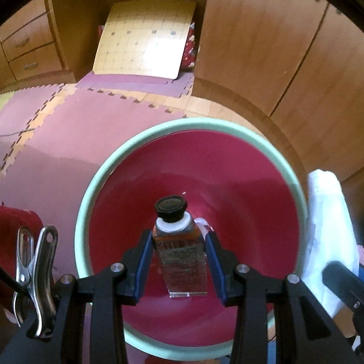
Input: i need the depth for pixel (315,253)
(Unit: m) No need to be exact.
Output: ~0.08 meters
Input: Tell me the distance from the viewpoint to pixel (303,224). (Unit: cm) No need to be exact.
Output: ~15 centimeters
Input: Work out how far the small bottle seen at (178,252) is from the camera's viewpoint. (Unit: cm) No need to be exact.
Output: ~11 centimeters
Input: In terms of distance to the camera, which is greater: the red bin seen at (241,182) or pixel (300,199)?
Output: the red bin seen at (241,182)
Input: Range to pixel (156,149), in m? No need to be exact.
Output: ~0.20 meters
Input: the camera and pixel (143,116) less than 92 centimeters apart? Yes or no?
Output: yes
